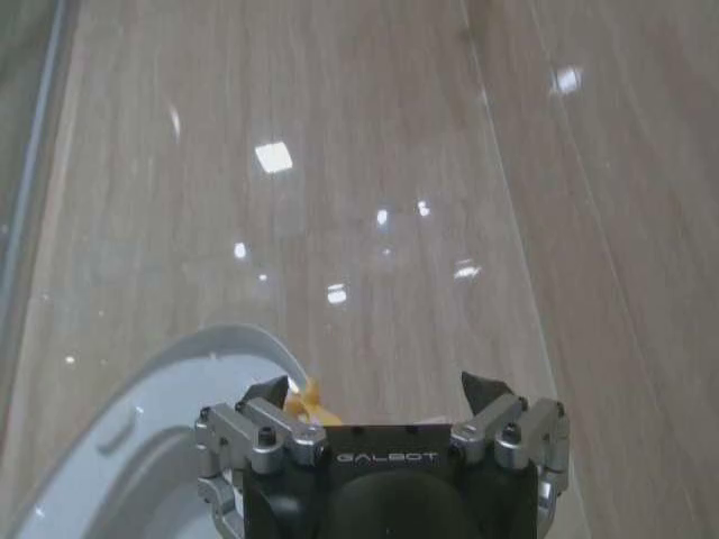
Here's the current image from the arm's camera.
### Is the gap between the camera and the surface at (273, 349) smaller than 70 cm? Return a boolean.
True

### I'd like the distance from the camera to the surface at (207, 390).
40.4 cm.

### Measure the straight-line distance from the surface at (273, 349) to the surface at (207, 390).
7.9 cm.

